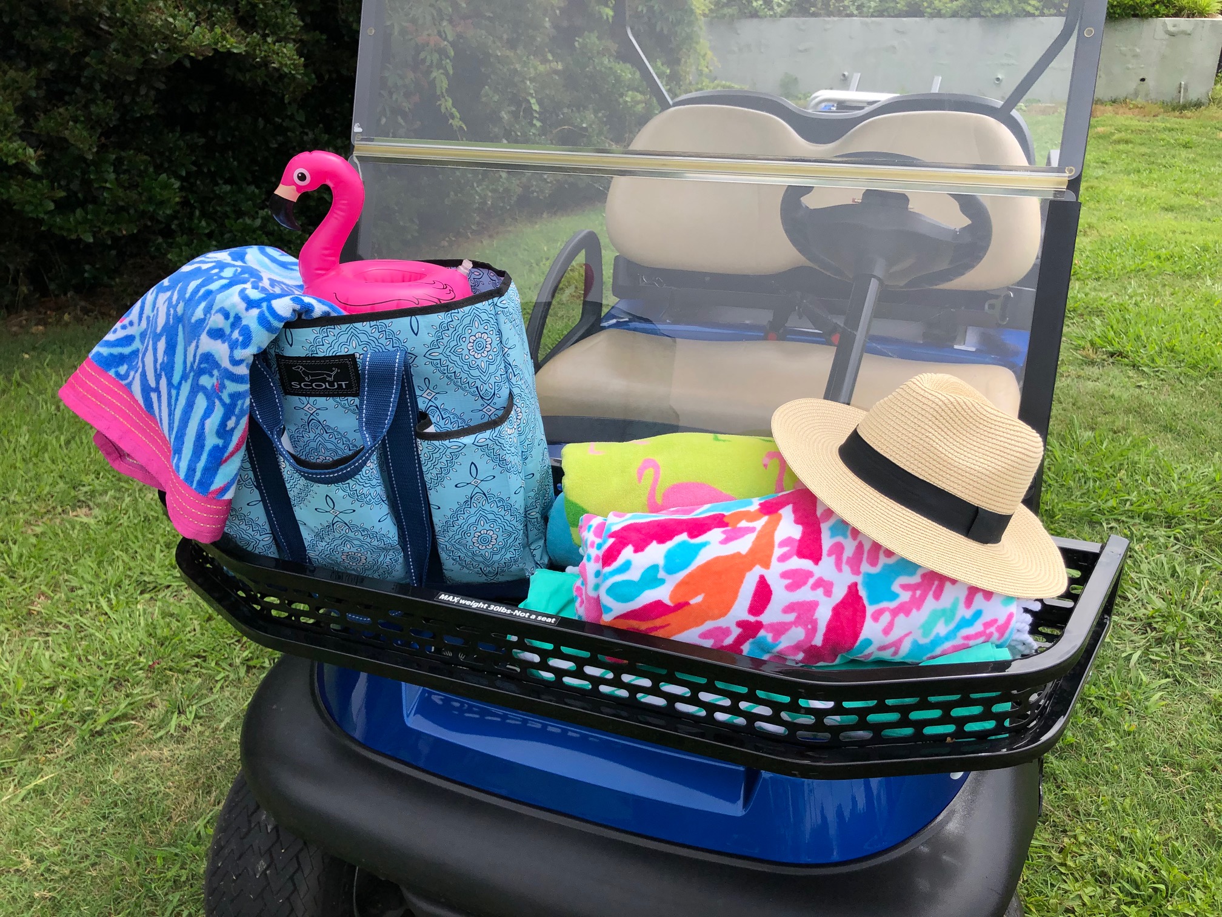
Along whichever side is longest, how long is the straw fedora hat located at (931, 481)? (in centimetres) Say it as you would aloud.
Thirty-three centimetres.
Guess how far the green flamingo print towel located at (668, 472) is from the lens. (in centimetres) Say it as you would aloud.
One hundred fifty-six centimetres.
Estimate the physical length of the black cargo basket located at (683, 676) from the picture. (in centimetres) Say it as you would aloud.
Ninety-four centimetres.
Length of the rolled colorful beach towel located at (784, 584)? (in centimetres) Say it as you would aloud.
Forty-eight centimetres.
